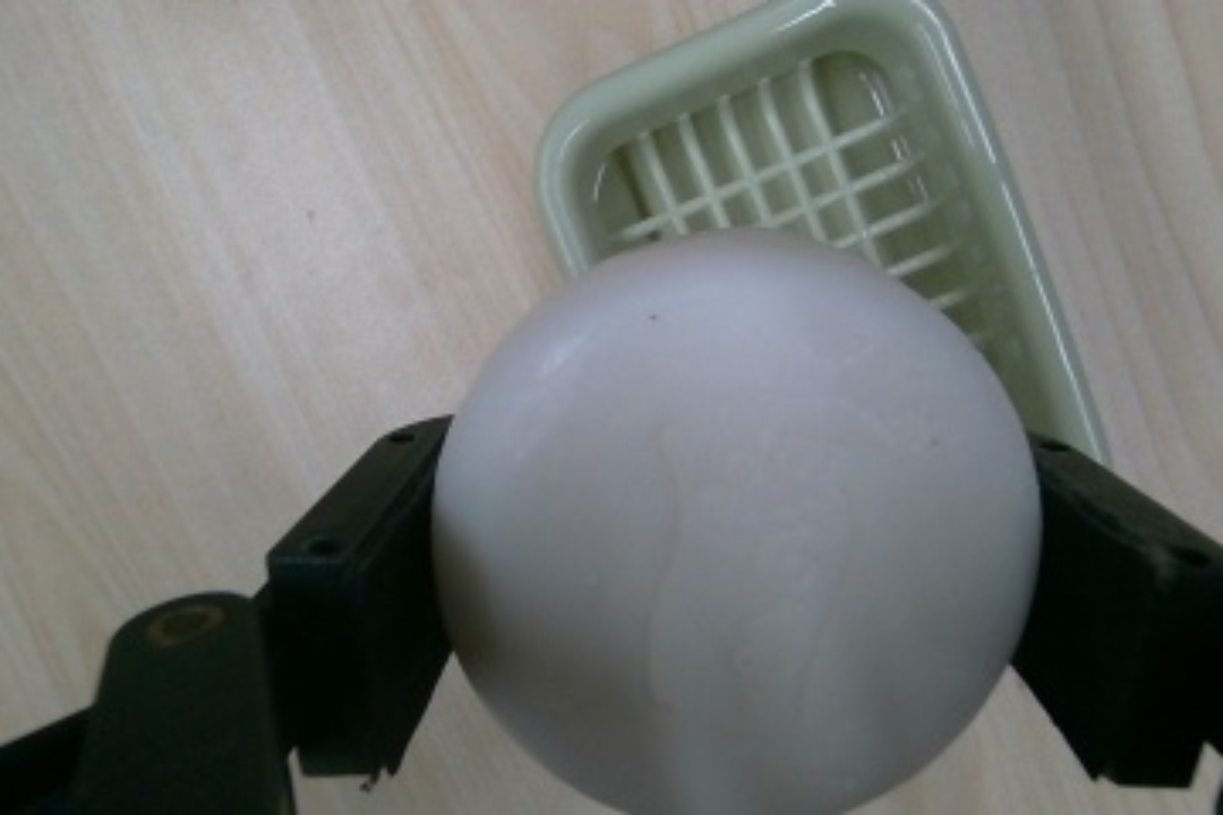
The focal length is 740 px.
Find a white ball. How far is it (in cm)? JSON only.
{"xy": [738, 517], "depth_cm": 6.7}
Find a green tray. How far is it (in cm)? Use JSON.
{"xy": [800, 127], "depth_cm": 15.3}
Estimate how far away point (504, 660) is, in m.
0.075
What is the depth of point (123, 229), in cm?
17.6
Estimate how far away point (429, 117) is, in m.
0.171
